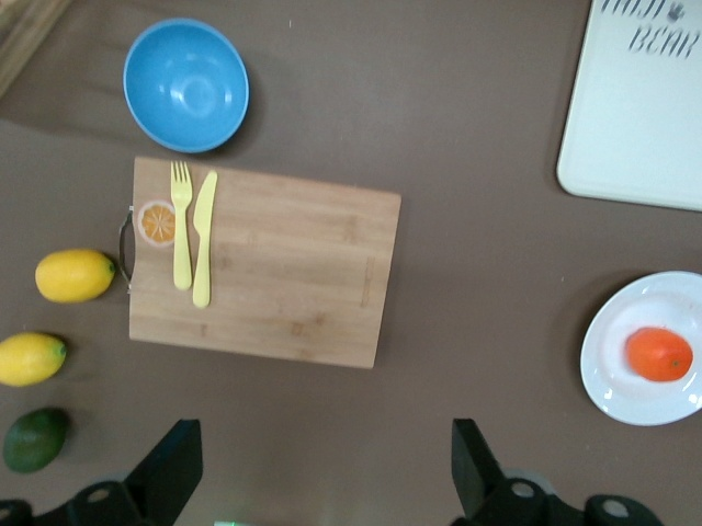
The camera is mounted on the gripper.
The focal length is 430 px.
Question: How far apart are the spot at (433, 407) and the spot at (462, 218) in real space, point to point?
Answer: approx. 27.2 centimeters

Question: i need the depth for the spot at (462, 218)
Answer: approx. 55.3 centimeters

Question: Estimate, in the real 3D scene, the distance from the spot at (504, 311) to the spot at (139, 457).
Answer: approx. 56.1 centimeters

